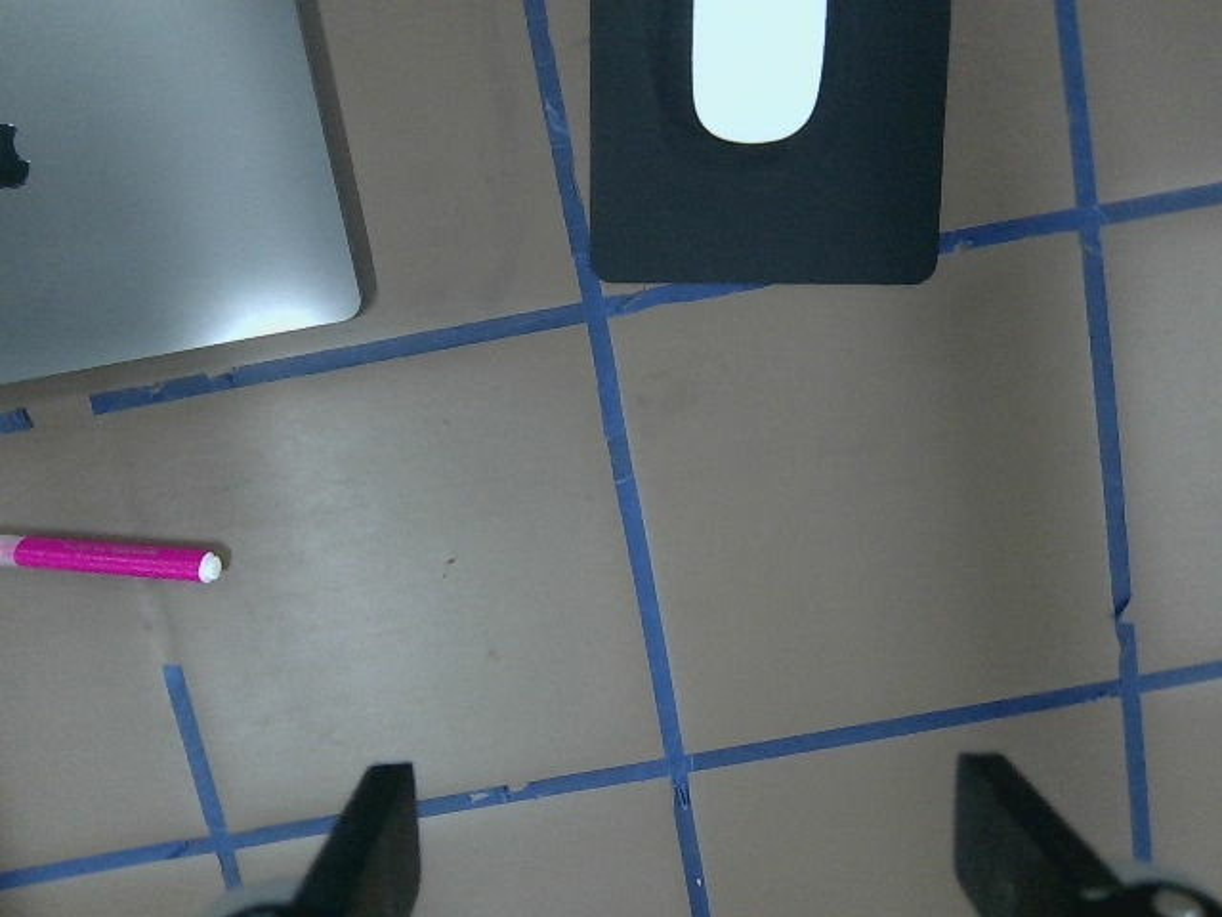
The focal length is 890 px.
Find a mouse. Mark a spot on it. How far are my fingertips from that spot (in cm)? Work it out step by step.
Where the fingertips would meet: at (680, 778), depth ≈ 16.0 cm
Mouse: at (762, 67), depth ≈ 39.3 cm
Ahead = object depth − fingertip depth = 39.3 − 16.0 = 23.3 cm
Right of the fingertips ≈ 5.4 cm
Down from the fingertips ≈ -23.1 cm
Distance = √(ahead² + right² + down²) = √(23.3² + 5.4² + (-23.1)²) = 33.3 cm
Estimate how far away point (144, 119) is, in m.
0.403
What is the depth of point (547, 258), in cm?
41.9
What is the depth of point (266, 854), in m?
0.470
